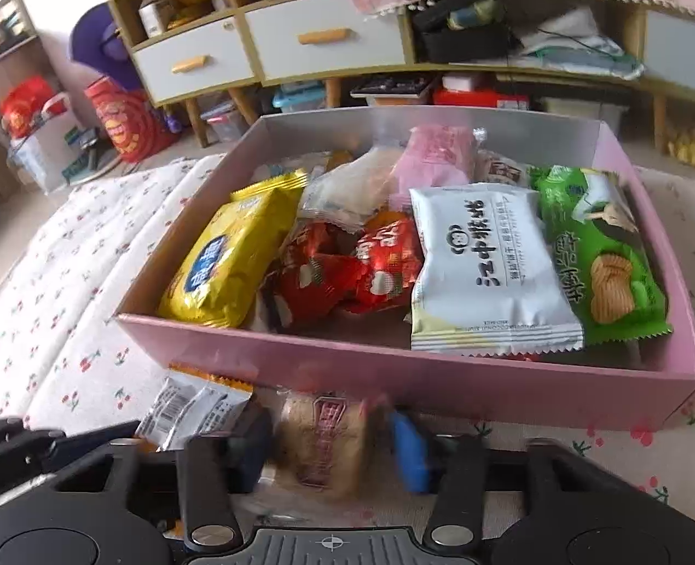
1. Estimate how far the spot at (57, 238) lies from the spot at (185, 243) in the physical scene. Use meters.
Somewhere around 0.25 meters.
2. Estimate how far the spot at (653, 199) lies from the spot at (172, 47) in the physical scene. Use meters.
Somewhere around 1.13 meters.
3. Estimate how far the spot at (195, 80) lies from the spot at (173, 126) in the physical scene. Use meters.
Somewhere around 0.24 meters.
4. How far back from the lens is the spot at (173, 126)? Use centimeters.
Roughly 118 centimeters.
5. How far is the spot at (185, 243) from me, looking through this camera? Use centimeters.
Somewhere near 22 centimeters.
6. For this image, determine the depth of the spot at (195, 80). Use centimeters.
It's about 99 centimeters away.
